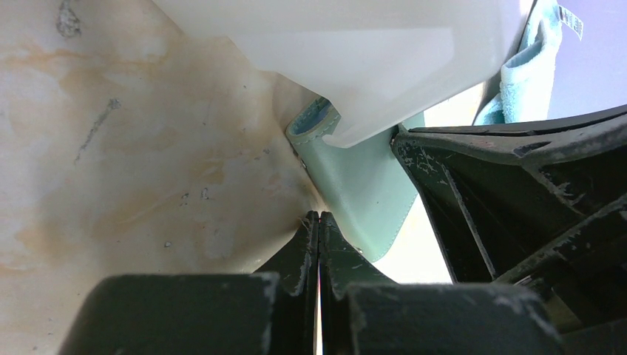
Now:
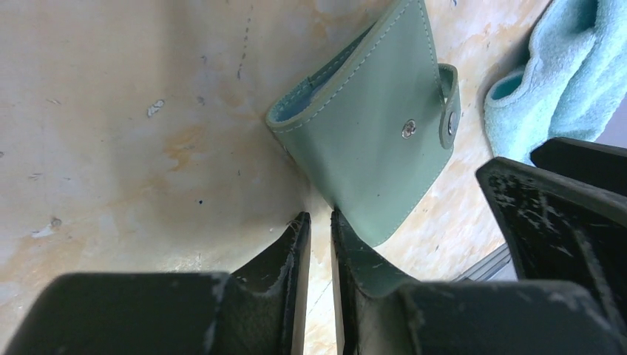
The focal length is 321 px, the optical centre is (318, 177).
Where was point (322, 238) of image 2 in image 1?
hidden
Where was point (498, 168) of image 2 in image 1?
moved
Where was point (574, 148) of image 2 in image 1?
moved
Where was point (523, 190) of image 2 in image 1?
moved
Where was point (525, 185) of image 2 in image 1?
moved
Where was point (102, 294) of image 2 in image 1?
on the gripper
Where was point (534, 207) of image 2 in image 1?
moved
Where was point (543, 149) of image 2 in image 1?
moved
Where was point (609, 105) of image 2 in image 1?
hidden
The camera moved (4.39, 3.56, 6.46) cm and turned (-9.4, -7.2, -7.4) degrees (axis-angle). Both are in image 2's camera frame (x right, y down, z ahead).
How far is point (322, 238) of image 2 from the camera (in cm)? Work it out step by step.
Same point in image 1: hidden, so can't triangulate
Depth ≈ 17.0 cm
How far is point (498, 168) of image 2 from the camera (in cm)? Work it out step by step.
Same point in image 1: it moved, so can't triangulate
Depth ≈ 10.8 cm
